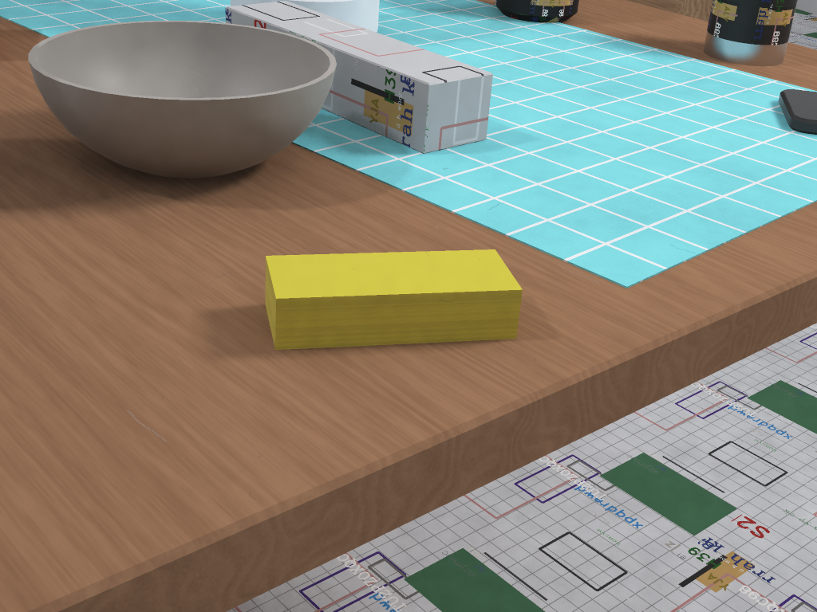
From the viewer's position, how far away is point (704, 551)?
129.1cm

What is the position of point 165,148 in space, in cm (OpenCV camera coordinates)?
(-10.3, -6.7, 46.7)

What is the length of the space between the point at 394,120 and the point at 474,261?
188 millimetres

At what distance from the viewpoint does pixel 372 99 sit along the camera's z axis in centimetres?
57.5

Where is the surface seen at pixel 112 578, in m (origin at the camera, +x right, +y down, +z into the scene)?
(-0.072, 0.066, 0.267)

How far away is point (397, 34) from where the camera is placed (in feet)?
2.559

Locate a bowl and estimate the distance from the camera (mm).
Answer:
(183, 72), 571 mm

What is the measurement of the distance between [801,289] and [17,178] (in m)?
0.343

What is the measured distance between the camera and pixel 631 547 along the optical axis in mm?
1289

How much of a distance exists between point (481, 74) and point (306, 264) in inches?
8.48

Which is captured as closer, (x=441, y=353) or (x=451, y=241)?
(x=441, y=353)

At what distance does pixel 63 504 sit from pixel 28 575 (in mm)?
28

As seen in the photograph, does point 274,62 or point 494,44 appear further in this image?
point 494,44

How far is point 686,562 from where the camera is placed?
4.170ft

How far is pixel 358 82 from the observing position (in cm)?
58.0

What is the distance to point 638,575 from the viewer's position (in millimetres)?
1245

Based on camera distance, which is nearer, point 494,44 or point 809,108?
point 809,108

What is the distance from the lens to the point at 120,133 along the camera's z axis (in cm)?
46.3
